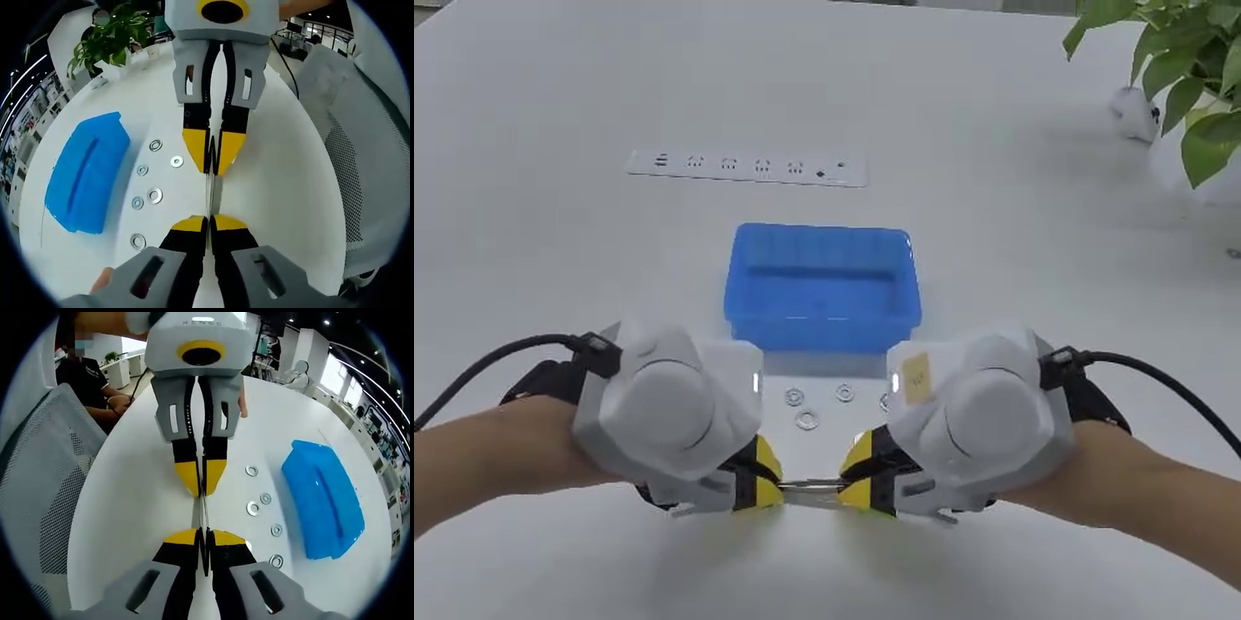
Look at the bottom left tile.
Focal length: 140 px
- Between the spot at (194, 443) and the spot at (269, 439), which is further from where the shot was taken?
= spot at (269, 439)
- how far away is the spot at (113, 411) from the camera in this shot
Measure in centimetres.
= 54.1
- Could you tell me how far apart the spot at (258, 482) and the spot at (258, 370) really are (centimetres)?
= 227.6
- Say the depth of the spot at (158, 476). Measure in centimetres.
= 16.7
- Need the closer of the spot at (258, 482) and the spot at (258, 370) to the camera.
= spot at (258, 482)
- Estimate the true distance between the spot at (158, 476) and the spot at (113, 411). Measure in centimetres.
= 64.1
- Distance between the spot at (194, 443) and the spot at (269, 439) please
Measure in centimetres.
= 18.2
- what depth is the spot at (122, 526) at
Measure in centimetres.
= 12.2
